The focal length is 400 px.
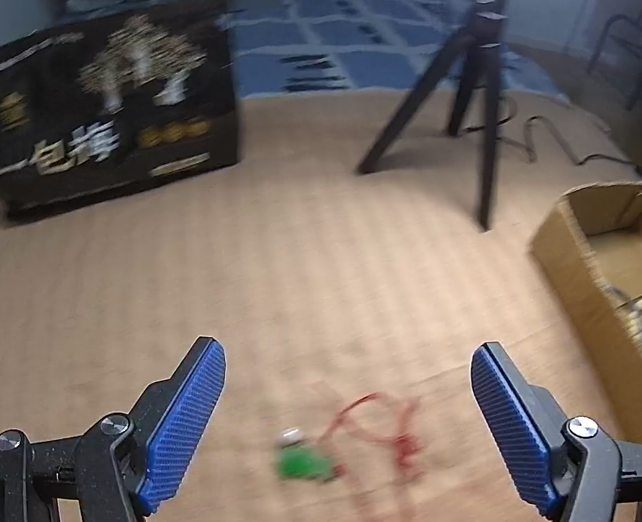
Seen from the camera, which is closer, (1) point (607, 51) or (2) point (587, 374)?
(2) point (587, 374)

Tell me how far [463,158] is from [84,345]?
1.234 feet

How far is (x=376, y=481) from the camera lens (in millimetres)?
196

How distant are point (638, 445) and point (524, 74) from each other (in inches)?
26.78

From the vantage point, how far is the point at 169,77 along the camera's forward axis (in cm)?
26.7

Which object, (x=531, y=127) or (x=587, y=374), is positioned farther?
(x=531, y=127)

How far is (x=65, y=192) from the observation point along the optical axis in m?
0.281

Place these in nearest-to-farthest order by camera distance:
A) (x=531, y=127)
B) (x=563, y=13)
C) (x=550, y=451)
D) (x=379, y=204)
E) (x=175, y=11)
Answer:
(x=550, y=451) → (x=175, y=11) → (x=379, y=204) → (x=531, y=127) → (x=563, y=13)

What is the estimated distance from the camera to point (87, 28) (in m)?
0.215

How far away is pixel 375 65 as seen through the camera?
0.516 metres

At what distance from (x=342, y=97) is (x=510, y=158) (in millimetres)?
199

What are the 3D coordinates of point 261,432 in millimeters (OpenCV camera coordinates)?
(-35, 98, 211)

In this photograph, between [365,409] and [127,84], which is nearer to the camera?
[365,409]

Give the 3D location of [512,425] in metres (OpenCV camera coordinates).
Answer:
(0.044, 0.039, 0.079)

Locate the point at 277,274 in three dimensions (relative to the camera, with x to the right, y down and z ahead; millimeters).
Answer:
(-30, 10, 278)

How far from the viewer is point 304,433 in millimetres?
212

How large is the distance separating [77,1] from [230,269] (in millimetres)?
884

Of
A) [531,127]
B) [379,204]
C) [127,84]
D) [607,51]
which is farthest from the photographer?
[607,51]

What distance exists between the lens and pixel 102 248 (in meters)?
0.279

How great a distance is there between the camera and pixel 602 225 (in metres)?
0.307

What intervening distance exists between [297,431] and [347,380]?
0.045 metres

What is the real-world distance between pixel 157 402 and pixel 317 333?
174mm

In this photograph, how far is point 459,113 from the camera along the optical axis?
36.6 cm
